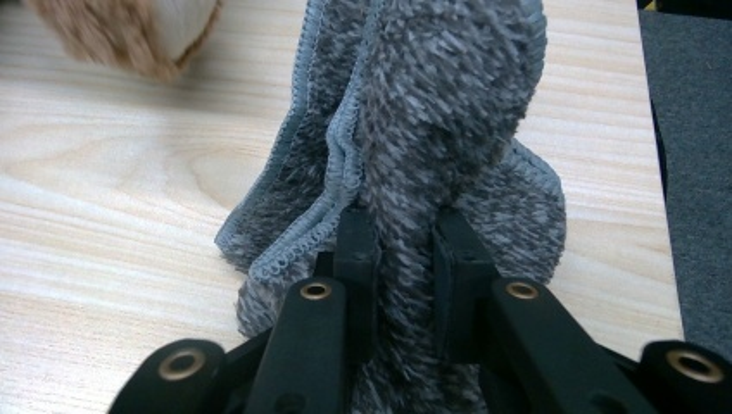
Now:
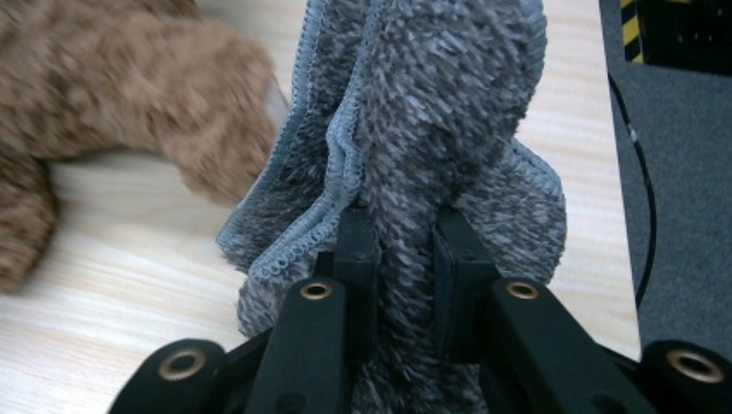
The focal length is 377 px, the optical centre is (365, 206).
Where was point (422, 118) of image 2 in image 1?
moved
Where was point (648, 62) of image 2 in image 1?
[661, 10]
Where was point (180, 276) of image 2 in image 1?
[126, 219]
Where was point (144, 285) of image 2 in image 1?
[83, 230]
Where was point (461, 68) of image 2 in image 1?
moved
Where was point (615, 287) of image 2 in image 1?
[645, 215]
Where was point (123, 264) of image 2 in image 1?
[59, 207]
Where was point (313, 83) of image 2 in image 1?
moved
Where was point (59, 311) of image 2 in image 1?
out of view
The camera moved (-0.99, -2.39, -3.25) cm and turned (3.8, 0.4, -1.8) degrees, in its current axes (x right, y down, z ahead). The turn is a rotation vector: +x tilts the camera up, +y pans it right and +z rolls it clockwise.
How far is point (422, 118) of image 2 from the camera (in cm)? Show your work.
In image 1: it moved, so can't triangulate
Estimated depth: about 7.9 cm
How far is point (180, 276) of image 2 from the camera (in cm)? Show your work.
In image 1: (126, 219)
Lens distortion: small
With the camera's turn undone = (126, 219) rotated by (-3.8, -0.4, 1.8) degrees = (121, 237)
Parallax in x = 121 - 180 = -59 px
Pixels from centre = 121 - 365 = -244 px
Depth = (focal length * move right - pixels from centre * move ahead) / parallax = (377 * (-0.99) - (-244) * (-3.25)) / (-59) = (-373.23 - 793) / (-59) = -1166.23 / (-59) = 19.8 cm
